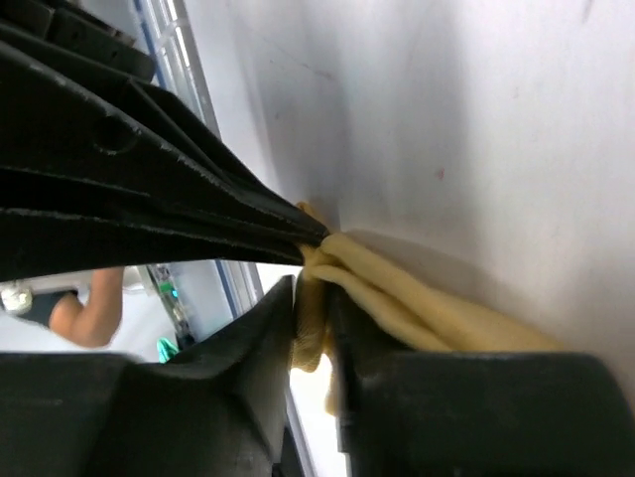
Looking through the camera, the point at 178,231 is about 10.4 cm away.
From the viewpoint of this photo, the point at 362,154 is 11.2 cm away.
Relative to the camera, the point at 558,290 sits at a depth of 7.5 cm.
The point at 563,246 appears at a camera distance of 7.1 cm.
